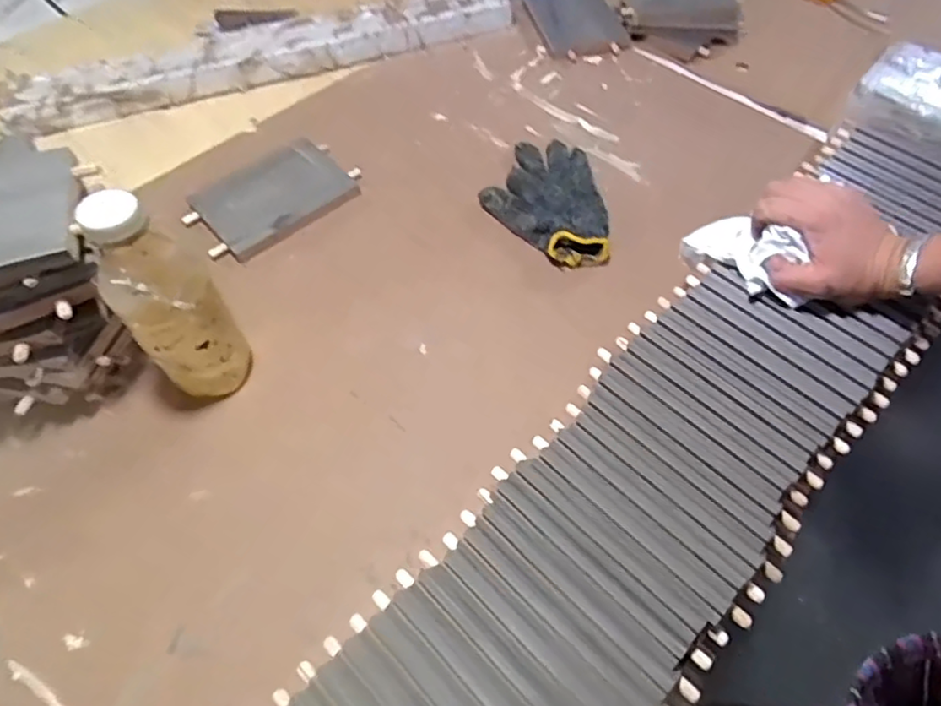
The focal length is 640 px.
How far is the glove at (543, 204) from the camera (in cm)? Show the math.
Opposite edges: (480, 205), (605, 205)
Real size ≈ 14.1 cm
Size in pixels = 605 − 480 = 125 px
Distance from the camera = focal length × real size ÷ size in pixels = 640 × 14.1 ÷ 125 = 72.2 cm
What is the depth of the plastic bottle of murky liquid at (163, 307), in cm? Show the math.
Opposite edges: (83, 197), (238, 390)
Real size ≈ 20.0 cm
Size in pixels = √((238 − 83)² + (390 − 197)²) = 248 px
Distance from the camera = focal length × real size ÷ size in pixels = 640 × 20.0 ÷ 248 = 51.6 cm
